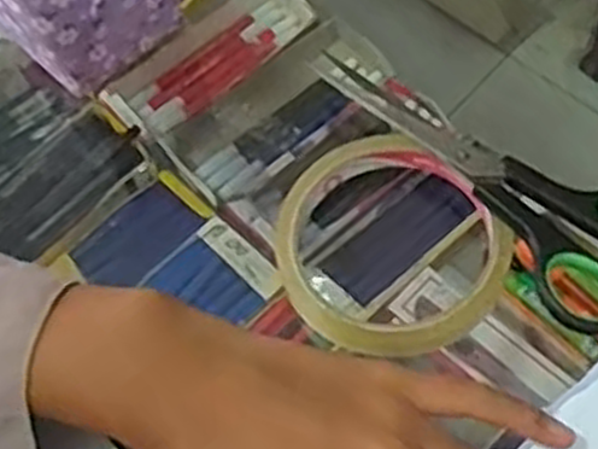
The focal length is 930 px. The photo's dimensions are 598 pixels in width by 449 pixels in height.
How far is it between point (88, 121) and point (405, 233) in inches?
8.76

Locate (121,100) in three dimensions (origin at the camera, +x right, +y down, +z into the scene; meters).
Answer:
(-0.117, -0.082, 0.639)

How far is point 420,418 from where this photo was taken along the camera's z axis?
287 millimetres

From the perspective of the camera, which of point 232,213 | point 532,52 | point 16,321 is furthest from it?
point 532,52

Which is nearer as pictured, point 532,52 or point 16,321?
point 16,321

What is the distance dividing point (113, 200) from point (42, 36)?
0.238m

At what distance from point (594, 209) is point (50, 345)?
0.674ft

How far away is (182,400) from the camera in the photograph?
295mm

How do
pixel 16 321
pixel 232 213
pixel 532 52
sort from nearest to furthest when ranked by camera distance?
pixel 16 321 < pixel 232 213 < pixel 532 52

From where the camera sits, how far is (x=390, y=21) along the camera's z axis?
1.715m

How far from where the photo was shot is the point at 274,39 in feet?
2.214

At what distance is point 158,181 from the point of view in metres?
0.609

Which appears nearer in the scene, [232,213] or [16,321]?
[16,321]

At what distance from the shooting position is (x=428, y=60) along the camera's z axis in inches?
66.99

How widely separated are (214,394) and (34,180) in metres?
0.368

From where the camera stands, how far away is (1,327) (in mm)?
308

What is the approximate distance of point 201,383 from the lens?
0.297 metres

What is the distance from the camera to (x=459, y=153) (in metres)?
0.360

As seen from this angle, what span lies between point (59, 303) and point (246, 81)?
371 mm

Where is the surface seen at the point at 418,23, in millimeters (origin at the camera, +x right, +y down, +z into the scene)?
(223, -369, 1706)

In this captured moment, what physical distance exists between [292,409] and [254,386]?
0.050ft

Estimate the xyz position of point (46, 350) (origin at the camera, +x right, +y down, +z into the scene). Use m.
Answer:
(-0.080, 0.041, 0.307)
